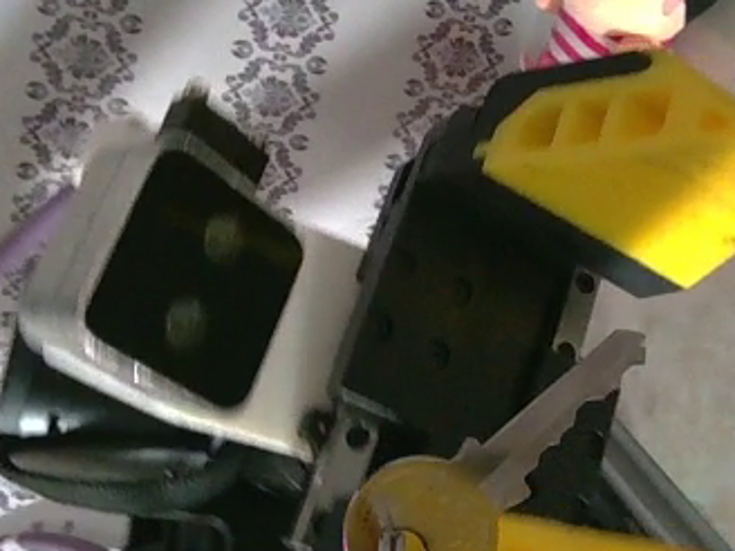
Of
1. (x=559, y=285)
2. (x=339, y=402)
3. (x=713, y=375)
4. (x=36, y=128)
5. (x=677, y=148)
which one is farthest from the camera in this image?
(x=36, y=128)

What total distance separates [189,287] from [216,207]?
0.017 m

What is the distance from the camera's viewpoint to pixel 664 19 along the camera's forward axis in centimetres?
46.0

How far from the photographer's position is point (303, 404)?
193mm

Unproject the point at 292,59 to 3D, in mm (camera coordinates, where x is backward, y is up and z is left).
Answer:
(-652, 159, 55)

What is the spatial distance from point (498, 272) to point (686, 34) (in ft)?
1.210

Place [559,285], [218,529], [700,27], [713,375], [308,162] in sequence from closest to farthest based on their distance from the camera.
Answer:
[559,285] < [218,529] < [713,375] < [700,27] < [308,162]

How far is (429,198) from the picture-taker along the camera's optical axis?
0.650 ft

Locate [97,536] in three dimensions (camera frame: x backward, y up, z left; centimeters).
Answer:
(-34.3, -10.2, 10.5)

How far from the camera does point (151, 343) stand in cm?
16.4

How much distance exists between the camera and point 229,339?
17.8 centimetres

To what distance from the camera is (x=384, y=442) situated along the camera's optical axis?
195 mm

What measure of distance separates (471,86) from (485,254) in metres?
0.506

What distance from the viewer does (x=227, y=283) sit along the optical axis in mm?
176

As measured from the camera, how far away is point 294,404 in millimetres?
192

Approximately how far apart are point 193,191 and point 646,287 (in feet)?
0.354

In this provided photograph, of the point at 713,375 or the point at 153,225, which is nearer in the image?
the point at 153,225

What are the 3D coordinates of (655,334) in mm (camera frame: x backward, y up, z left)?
(-494, -34, -162)

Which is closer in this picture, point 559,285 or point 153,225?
point 153,225

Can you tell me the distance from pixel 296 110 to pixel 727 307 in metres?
0.355

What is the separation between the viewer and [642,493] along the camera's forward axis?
481 millimetres

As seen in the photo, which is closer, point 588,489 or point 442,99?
point 588,489

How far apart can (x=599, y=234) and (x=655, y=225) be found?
0.015 m
